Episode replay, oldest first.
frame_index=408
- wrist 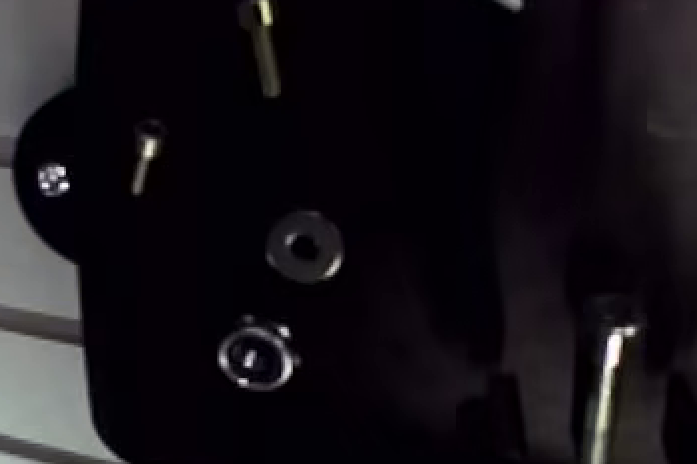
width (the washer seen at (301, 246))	1.8 cm
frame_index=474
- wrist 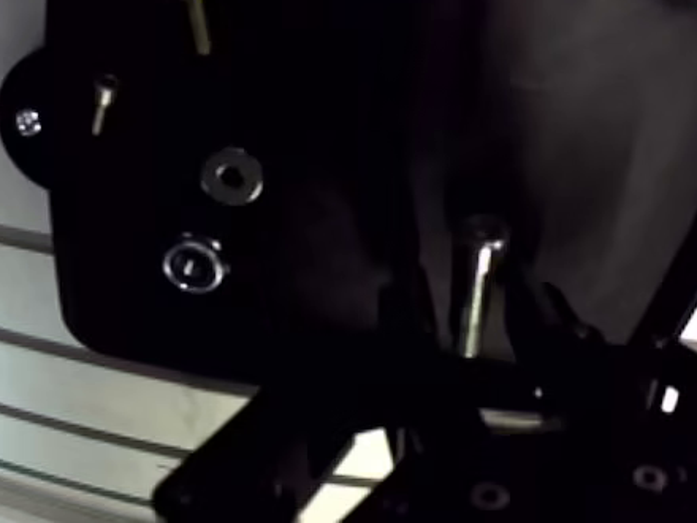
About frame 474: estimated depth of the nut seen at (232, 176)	16.5 cm
